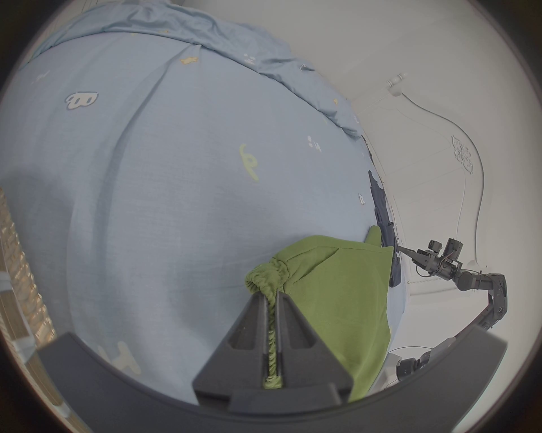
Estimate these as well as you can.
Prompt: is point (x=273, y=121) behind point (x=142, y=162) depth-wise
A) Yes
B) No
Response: A) Yes

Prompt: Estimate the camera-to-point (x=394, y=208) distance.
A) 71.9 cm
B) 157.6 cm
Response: A) 71.9 cm

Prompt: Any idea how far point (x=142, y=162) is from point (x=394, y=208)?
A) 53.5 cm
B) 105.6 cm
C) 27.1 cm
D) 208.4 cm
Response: B) 105.6 cm

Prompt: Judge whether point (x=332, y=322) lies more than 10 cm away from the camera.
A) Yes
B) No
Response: A) Yes

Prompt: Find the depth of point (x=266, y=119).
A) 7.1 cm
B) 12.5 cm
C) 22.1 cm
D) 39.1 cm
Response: C) 22.1 cm

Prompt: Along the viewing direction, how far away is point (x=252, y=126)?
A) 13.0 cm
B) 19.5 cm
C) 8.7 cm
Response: B) 19.5 cm

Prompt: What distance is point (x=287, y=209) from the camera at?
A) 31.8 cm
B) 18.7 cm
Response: B) 18.7 cm

